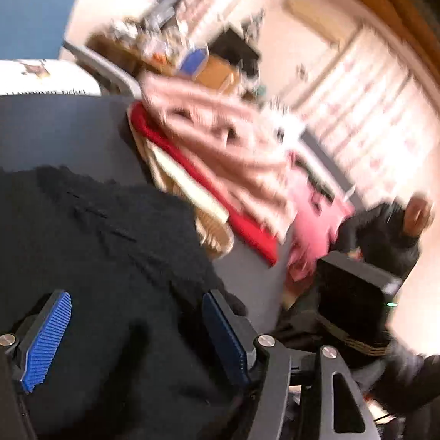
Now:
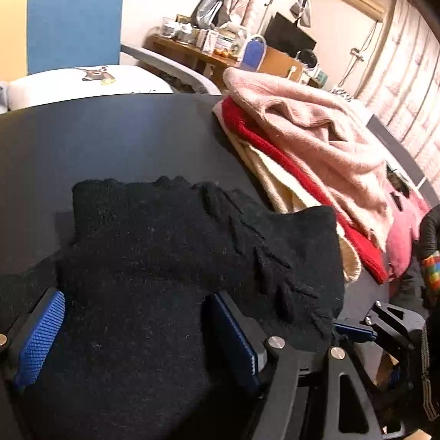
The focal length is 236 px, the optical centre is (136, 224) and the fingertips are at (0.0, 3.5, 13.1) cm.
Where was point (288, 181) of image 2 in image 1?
[173, 173]
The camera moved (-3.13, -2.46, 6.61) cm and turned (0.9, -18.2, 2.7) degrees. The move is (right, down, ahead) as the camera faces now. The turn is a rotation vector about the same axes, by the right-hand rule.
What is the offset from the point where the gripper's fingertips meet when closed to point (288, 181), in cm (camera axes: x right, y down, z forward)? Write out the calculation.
Match in image 1: (173, 173)
Lens distortion: too large to triangulate
Depth by eye ≈ 26.5 cm
Right of the camera ≈ 20.3 cm
Down from the camera ≈ -5.7 cm
Offset = (right, down, depth) − fingertips = (20.3, -5.7, 26.5) − (0.0, 3.5, 13.1) = (20.3, -9.2, 13.4) cm
If I closed now, would that point be between the fingertips? no
